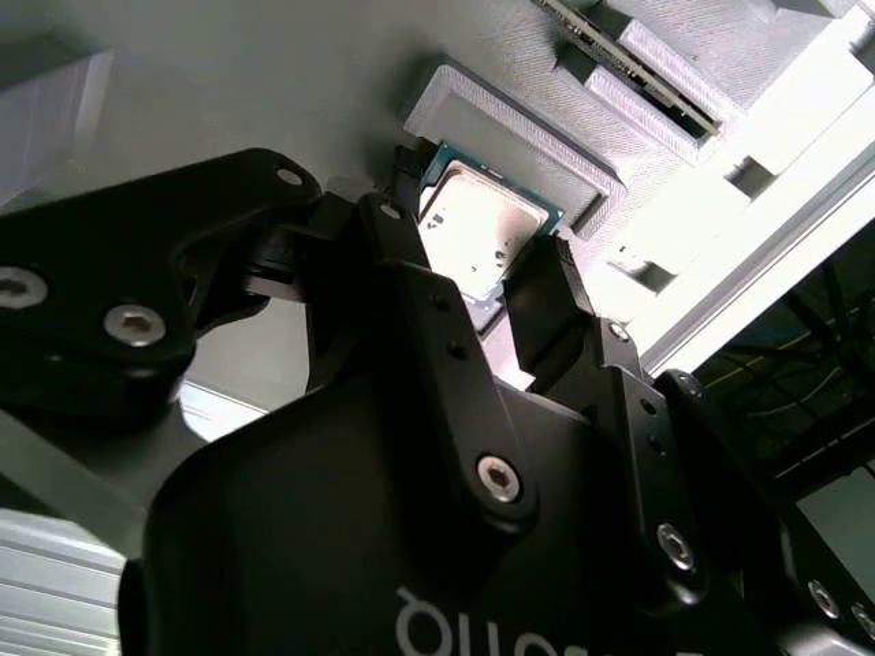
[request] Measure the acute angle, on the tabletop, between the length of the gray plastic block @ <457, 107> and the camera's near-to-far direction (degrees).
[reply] 54 deg
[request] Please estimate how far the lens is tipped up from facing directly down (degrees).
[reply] 38 deg
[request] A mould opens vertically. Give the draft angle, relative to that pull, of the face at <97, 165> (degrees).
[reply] 90 deg
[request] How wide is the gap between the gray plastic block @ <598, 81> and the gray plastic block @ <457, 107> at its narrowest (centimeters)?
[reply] 1.1 cm
